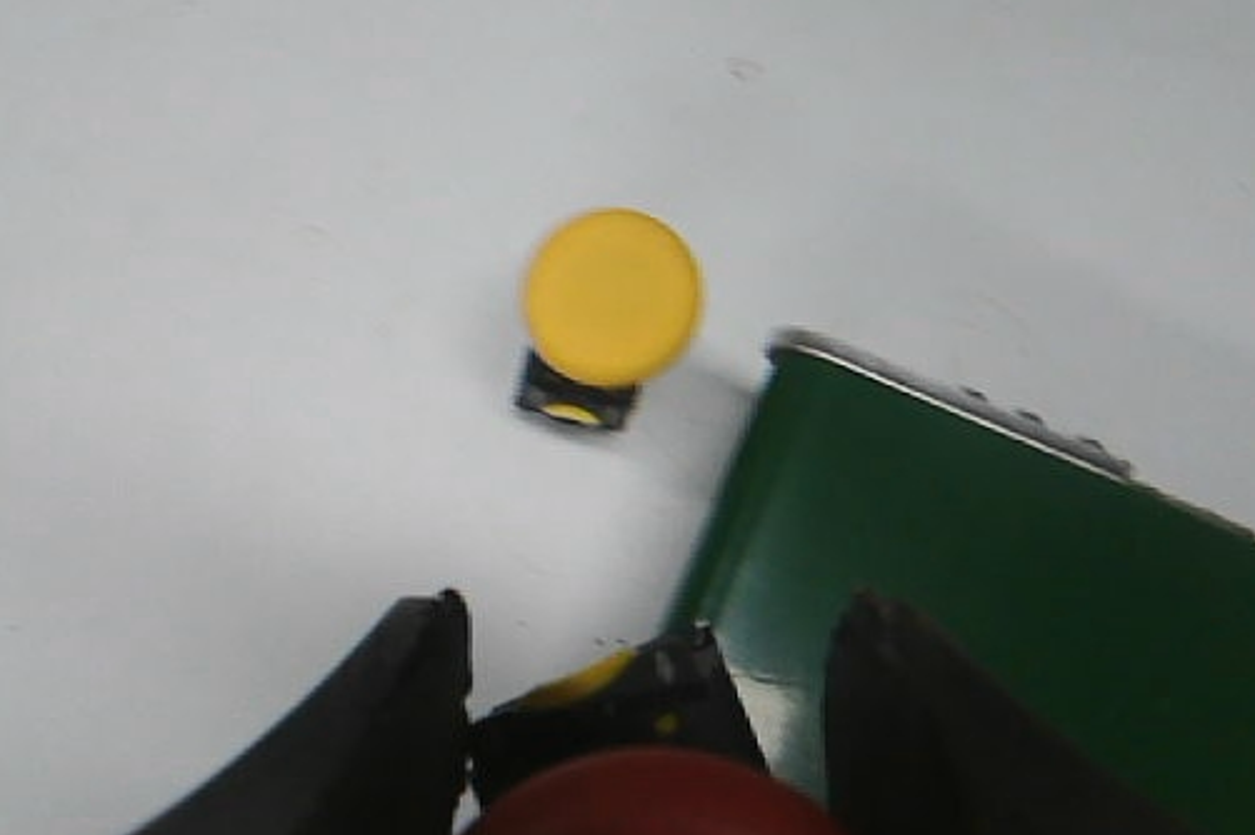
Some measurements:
Tell me the width of the yellow button seen at x=613, y=281 in the real world. (in millimetres) 36 millimetres
How far away does the yellow button seen at x=613, y=281 sit from the point where this was shot, in millimetres? 253 millimetres
